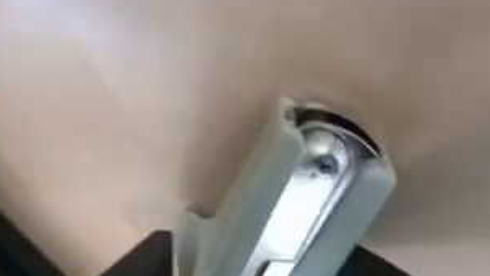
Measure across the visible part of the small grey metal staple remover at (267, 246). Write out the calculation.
Real size ~ 2.9 cm
Edge pixels: (191, 219), (336, 272)
Apparent size = sqrt((336 - 191)**2 + (272 - 219)**2) = 154 px
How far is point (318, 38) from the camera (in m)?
0.073
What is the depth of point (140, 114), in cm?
9.2
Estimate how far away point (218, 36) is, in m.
0.077
